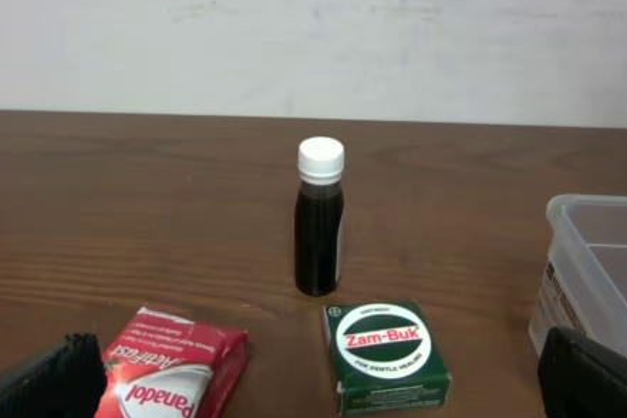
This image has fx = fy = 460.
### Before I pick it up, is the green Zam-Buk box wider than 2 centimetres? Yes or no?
Yes

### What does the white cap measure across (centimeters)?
2.8 centimetres

